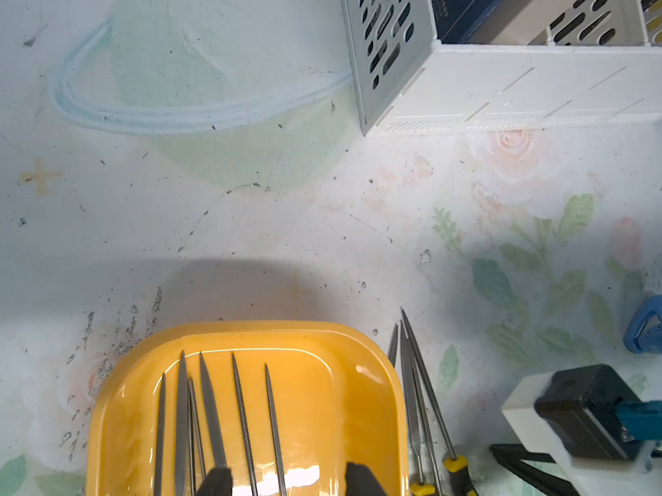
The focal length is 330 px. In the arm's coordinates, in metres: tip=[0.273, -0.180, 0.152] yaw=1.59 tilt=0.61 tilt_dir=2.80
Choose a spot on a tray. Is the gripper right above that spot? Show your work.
Tray: pixel (339, 396)
Spot straight below the gripper: (240, 380)
Error right in the picture ~ 0.074 m
Error up in the picture ~ -0.013 m
Picture right, in the arm's axes = (cos(yaw), sin(yaw)) = (cos(1.59), sin(1.59)) = (-0.019, 1.000)
Picture up, in the arm's axes = (-sin(yaw), cos(yaw)) = (-1.000, -0.019)
Move = error right * picture right + error up * picture up = 0.074 * (-0.019, 1.000) + (-0.013) * (-1.000, -0.019) = (0.012, 0.074) m
Target = tip + move = (0.273, -0.180) + (0.012, 0.074) = (0.285, -0.106) m
Distance to move = sqrt(0.012**2 + 0.074**2) = 0.075 m
Lined up (within 0.02 m)? 0.075 >= 0.02, so no
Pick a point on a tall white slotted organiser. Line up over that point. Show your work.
Tall white slotted organiser: pixel (619, 63)
Spot straight below the gripper: (240, 380)
Error right in the picture ~ 0.247 m
Error up in the picture ~ 0.201 m
Picture right, in the arm's axes = (cos(yaw), sin(yaw)) = (cos(1.59), sin(1.59)) = (-0.019, 1.000)
Picture up, in the arm's axes = (-sin(yaw), cos(yaw)) = (-1.000, -0.019)
Move = error right * picture right + error up * picture up = 0.247 * (-0.019, 1.000) + 0.201 * (-1.000, -0.019) = (-0.206, 0.243) m
Target = tip + move = (0.273, -0.180) + (-0.206, 0.243) = (0.067, 0.063) m
Distance to move = sqrt((-0.206)**2 + 0.243**2) = 0.319 m
Already lined up (within 0.02 m)? 0.319 >= 0.02, so no
